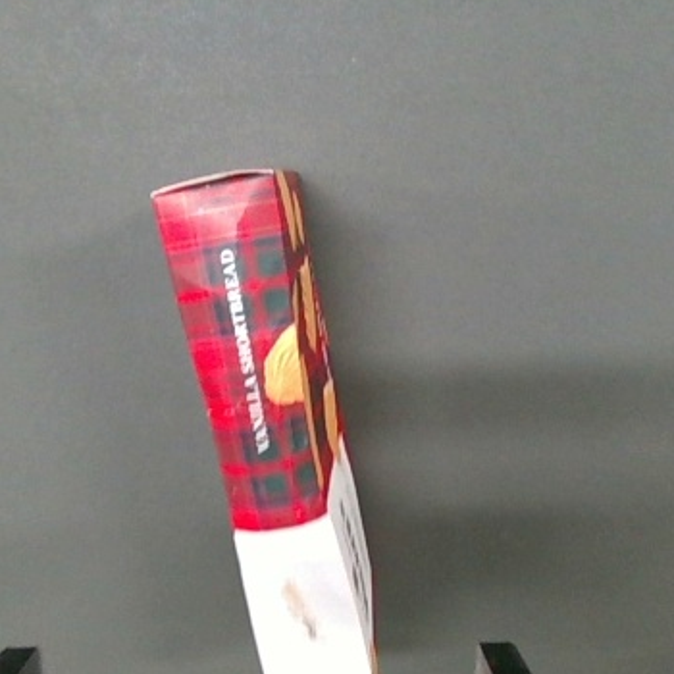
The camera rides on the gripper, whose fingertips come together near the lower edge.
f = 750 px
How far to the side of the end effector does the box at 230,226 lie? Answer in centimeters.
About 1.3 centimeters to the left.
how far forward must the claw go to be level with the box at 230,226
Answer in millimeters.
That'd be 92 millimeters.
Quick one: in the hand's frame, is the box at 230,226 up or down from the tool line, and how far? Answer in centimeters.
It's 9.7 centimeters up.
